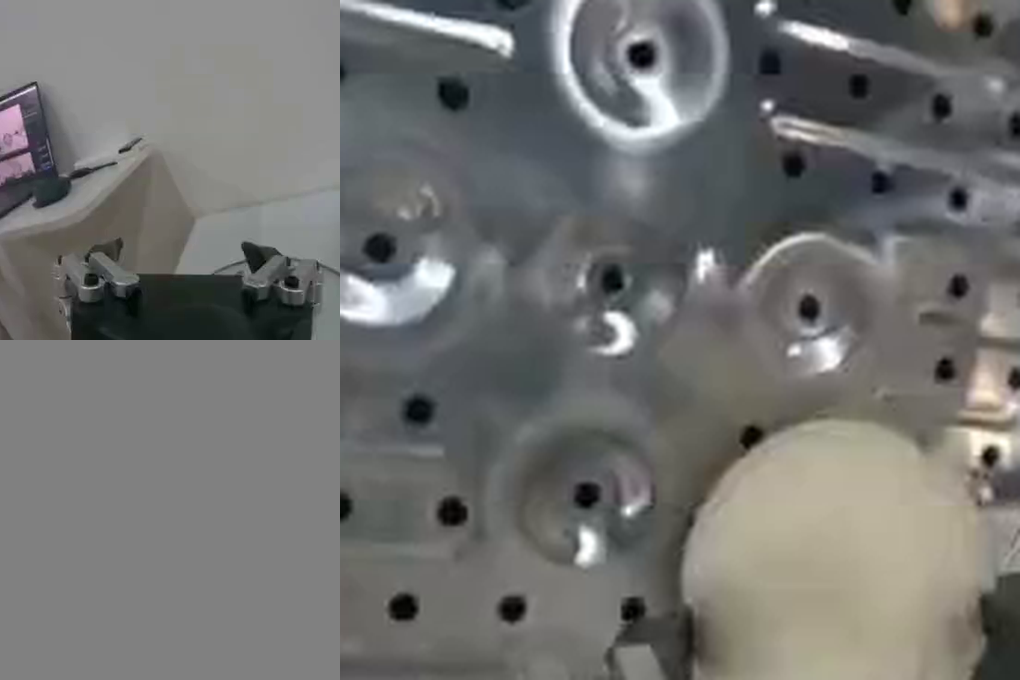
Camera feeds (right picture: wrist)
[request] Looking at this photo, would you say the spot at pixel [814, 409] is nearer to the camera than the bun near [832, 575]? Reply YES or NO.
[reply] NO
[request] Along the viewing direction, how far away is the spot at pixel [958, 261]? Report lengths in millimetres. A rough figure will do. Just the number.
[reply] 252
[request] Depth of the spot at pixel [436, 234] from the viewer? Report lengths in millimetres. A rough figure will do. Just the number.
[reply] 220
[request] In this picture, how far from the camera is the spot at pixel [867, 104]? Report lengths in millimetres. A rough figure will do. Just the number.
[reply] 244
